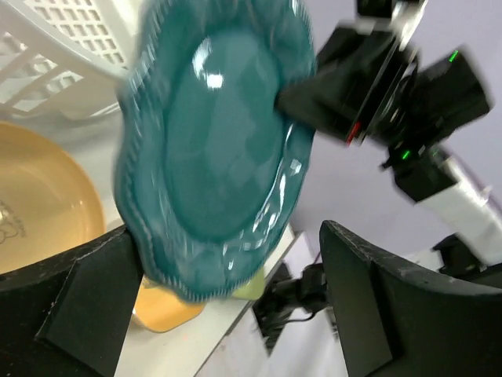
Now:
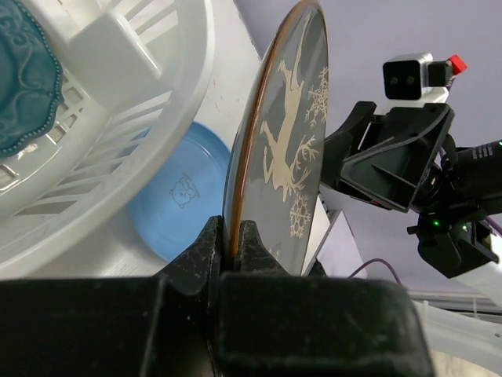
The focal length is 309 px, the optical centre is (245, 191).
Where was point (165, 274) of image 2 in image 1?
on the gripper
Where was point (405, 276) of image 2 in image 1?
hidden
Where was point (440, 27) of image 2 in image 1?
hidden
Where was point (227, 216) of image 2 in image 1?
moved
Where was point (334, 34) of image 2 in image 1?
hidden
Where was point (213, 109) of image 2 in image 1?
hidden
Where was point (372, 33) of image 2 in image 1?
hidden
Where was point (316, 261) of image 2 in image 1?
[282, 262]
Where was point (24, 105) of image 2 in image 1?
hidden
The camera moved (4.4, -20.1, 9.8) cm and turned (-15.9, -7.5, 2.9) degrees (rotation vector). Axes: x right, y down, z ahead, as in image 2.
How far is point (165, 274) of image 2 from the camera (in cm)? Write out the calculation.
Same point in image 1: it moves with the camera, so can't triangulate
Depth by eye ≈ 8.2 cm
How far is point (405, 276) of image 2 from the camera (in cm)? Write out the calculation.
Same point in image 1: hidden, so can't triangulate
Depth by eye ≈ 82.7 cm
